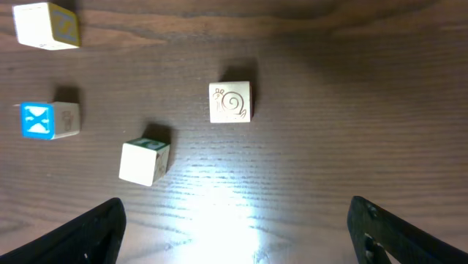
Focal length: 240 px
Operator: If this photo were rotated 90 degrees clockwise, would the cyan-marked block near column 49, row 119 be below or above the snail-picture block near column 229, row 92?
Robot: above
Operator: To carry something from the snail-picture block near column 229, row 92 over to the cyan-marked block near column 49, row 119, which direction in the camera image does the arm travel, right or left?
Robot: left
